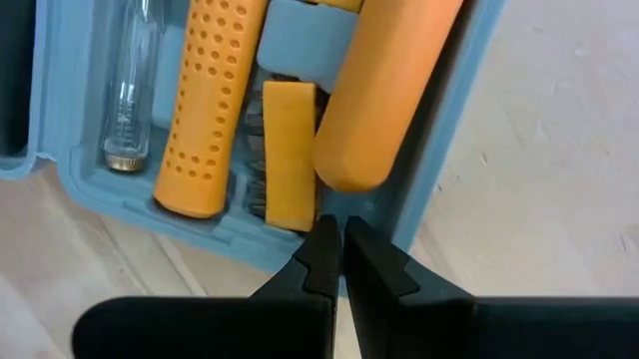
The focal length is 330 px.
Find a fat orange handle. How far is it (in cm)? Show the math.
Position in the image: (388, 90)
Opposite edges: (339, 69), (418, 103)
Size in the image = √((418 − 339)² + (103 − 69)²) = 86 px
Real size ≈ 2.3 cm
Distance = focal length × real size ÷ size in the image = 330 × 2.3 ÷ 86 = 8.8 cm
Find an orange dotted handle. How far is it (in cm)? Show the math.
Position in the image: (205, 100)
Opposite edges: (175, 97), (240, 111)
Size in the image = √((240 − 175)² + (111 − 97)²) = 66 px
Real size ≈ 2.1 cm
Distance = focal length × real size ÷ size in the image = 330 × 2.1 ÷ 66 = 10.5 cm
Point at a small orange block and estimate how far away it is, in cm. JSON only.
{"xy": [288, 155], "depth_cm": 10.2}
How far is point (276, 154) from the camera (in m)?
0.10
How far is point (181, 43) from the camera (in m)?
0.11
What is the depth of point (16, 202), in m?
0.15
